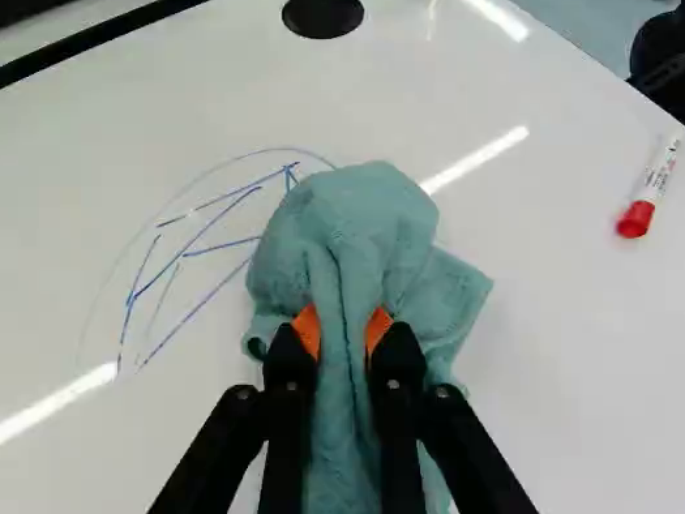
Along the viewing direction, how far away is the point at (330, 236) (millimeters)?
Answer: 147
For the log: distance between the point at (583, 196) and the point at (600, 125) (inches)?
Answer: 3.4
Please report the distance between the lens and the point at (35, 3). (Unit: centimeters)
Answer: 33.5
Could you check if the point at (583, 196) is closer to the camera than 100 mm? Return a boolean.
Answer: false
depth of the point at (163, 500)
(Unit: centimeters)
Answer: 8.7
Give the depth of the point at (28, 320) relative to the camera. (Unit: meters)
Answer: 0.217
